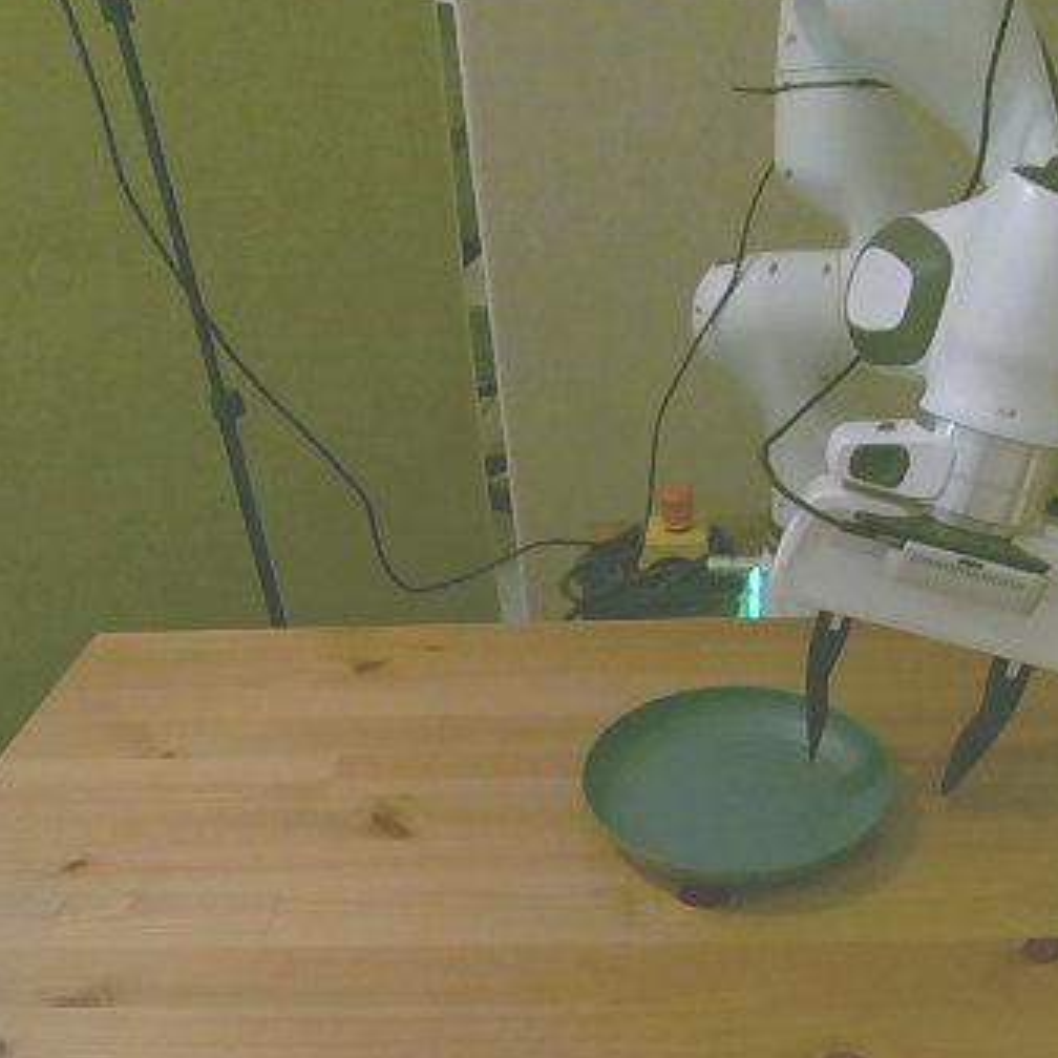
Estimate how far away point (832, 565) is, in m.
0.70
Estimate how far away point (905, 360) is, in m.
0.68
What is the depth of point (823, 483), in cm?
68.4
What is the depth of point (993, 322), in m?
0.62
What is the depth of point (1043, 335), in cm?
61.2
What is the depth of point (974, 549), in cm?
67.3
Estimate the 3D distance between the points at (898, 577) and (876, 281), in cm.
16.8
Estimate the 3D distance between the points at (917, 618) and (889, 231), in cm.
22.0
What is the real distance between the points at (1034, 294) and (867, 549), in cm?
16.2
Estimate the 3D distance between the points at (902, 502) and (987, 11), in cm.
31.8
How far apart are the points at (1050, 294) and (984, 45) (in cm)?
24.1
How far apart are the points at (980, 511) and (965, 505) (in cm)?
0.9
